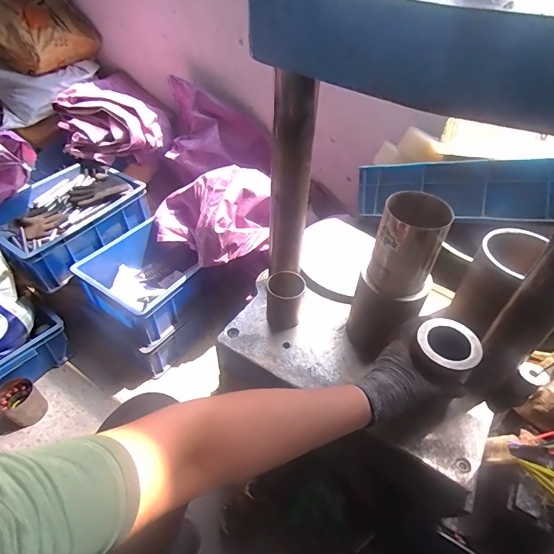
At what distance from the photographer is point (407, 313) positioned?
619 millimetres

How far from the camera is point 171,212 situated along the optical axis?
3.667 feet

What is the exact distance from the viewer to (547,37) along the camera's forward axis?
30.0cm

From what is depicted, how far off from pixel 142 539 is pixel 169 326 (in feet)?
1.591

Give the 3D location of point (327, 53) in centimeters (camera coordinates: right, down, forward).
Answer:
(5.4, -23.9, 40.6)

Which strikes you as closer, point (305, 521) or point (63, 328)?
point (305, 521)

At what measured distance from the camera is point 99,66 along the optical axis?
129.9cm

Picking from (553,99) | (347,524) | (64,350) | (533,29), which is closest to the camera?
(533,29)

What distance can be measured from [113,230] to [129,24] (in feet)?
2.238

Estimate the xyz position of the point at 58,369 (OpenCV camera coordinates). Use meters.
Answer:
(-0.640, 0.271, 1.112)

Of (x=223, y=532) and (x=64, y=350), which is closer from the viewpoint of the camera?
(x=223, y=532)

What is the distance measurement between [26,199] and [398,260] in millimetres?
1113

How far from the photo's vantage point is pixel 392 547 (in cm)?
78.8

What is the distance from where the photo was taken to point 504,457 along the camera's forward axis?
631mm

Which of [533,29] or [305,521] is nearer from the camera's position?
[533,29]

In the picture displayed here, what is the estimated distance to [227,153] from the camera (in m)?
1.230

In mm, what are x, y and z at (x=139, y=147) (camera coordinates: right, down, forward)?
(-425, -400, 1177)

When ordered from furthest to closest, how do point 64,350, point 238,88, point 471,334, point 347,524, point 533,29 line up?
point 238,88, point 64,350, point 347,524, point 471,334, point 533,29

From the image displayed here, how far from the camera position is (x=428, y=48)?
33.8cm

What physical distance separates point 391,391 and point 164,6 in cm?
125.4

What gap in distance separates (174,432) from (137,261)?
2.894ft

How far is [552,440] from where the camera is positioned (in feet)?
2.052

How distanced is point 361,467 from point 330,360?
341 millimetres
